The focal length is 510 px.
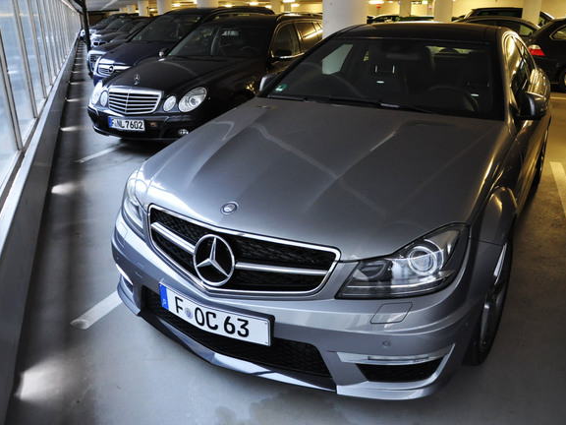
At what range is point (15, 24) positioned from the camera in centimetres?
495

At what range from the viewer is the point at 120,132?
4.73m

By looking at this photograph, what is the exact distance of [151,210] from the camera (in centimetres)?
193

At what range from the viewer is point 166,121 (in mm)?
4494

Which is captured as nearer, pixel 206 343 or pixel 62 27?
pixel 206 343

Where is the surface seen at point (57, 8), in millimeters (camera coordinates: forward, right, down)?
(15328, -6764, -6115)

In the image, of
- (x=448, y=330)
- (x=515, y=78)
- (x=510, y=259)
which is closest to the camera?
(x=448, y=330)

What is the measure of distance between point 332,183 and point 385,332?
58 centimetres

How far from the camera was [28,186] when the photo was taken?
10.4 ft

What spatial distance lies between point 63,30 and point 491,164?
59.4 feet

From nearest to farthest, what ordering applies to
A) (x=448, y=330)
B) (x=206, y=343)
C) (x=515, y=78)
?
(x=448, y=330), (x=206, y=343), (x=515, y=78)

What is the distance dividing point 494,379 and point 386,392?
0.63 meters

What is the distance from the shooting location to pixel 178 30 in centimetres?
776

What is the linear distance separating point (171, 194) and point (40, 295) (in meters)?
1.19

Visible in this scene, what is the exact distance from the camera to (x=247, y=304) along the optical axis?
166 cm

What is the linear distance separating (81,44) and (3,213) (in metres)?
28.7

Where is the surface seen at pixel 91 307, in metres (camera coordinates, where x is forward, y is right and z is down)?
(2.51, -0.94, 0.46)

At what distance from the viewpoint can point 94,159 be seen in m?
4.98

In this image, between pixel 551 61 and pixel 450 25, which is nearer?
pixel 450 25

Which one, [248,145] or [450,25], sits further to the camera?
[450,25]

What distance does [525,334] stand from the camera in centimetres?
229

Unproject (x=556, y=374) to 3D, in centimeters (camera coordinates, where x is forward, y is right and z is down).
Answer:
(205, 109, 64)

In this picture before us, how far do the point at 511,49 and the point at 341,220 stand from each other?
6.45 feet
